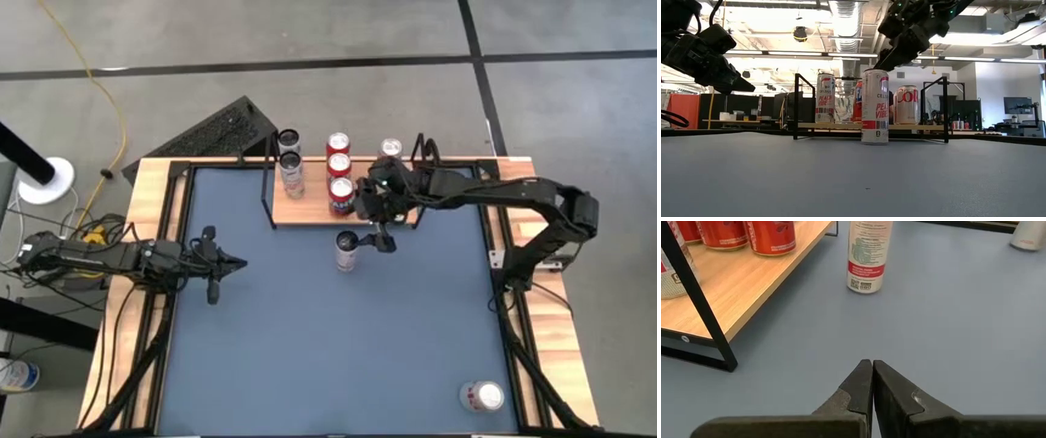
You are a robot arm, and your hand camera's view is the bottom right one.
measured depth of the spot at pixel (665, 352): 23.7cm.
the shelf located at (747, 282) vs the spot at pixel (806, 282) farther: The spot at pixel (806, 282).
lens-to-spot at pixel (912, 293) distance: 36.3cm.
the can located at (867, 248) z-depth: 29.2cm.
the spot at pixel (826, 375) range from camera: 23.2cm.
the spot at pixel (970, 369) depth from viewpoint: 25.2cm.
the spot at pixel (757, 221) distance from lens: 28.5cm.
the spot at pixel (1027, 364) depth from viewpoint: 26.4cm.
